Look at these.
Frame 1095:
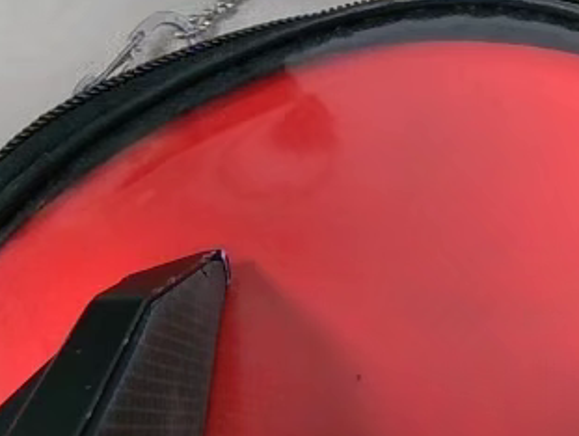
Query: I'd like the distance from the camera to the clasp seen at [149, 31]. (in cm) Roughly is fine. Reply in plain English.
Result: Looks like 17 centimeters.
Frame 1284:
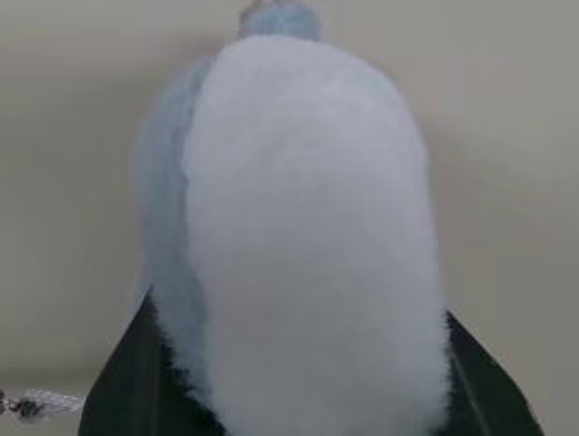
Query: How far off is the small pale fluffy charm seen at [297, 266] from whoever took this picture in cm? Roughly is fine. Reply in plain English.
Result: Its depth is about 6 centimeters.
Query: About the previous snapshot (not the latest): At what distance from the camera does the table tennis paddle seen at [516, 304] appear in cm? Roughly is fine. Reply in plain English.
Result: The table tennis paddle seen at [516, 304] sits about 10 centimeters away.
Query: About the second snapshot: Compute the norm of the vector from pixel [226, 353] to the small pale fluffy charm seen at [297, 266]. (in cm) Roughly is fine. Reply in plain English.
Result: Around 1 centimeter, point to point.
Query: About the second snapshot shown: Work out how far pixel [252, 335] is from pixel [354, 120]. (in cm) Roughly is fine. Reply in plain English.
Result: My estimate is 2 centimeters.
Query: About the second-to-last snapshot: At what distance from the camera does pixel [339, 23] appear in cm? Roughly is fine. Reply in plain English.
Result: Maybe 13 centimeters.
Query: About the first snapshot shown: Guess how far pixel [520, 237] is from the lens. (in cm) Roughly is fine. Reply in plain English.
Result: Roughly 10 centimeters.
